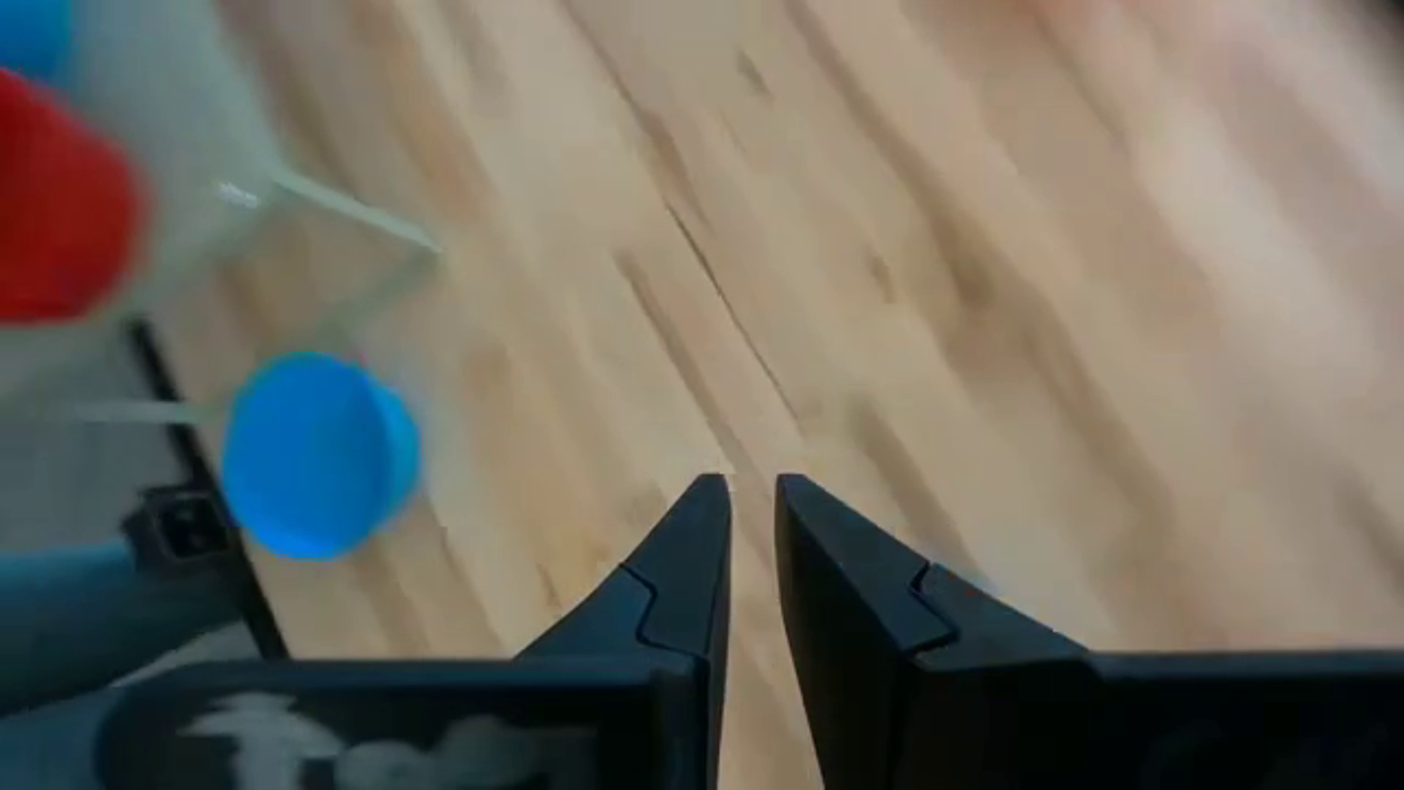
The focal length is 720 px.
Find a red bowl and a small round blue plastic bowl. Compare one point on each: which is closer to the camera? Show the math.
Red bowl: pixel (71, 189), depth ≈ 30.4 cm
Small round blue plastic bowl: pixel (319, 470), depth ≈ 46.0 cm
Compare the depths: 30.4 < 46.0
Closer: red bowl
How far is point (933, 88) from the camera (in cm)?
39.8
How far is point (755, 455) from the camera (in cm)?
40.7
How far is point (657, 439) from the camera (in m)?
0.421
